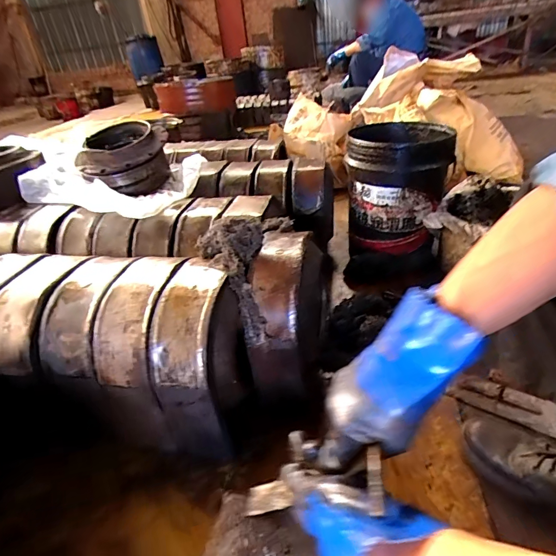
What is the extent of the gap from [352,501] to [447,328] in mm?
183

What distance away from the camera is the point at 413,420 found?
1.157 ft

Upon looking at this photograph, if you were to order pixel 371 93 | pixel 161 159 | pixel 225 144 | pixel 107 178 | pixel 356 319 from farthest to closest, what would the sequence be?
pixel 371 93 > pixel 225 144 > pixel 161 159 > pixel 107 178 > pixel 356 319

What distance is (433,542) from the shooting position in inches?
11.72

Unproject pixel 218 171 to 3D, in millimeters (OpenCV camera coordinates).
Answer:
(-175, -316, 1111)

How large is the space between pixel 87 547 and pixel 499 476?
2.113 ft

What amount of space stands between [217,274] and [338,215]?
0.942 metres

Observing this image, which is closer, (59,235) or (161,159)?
(59,235)

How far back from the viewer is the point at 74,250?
2.889 ft

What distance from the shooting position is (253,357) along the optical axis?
0.681m

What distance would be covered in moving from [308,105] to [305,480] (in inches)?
77.89

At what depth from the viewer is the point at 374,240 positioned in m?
1.098

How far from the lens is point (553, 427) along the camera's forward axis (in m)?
0.664

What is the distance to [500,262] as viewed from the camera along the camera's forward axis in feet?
1.122

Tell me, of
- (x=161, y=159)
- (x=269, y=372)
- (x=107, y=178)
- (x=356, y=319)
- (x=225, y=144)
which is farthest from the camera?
(x=225, y=144)

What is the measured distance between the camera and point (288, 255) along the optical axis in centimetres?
66.8

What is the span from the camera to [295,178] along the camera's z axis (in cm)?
105.7

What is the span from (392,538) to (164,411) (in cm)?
41.6

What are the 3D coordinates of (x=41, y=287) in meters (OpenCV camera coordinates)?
(-0.413, 0.016, 0.658)

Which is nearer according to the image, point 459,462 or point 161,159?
point 459,462

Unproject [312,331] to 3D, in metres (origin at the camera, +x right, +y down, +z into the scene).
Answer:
(0.075, 0.114, 0.808)

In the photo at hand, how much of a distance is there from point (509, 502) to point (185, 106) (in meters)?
2.621
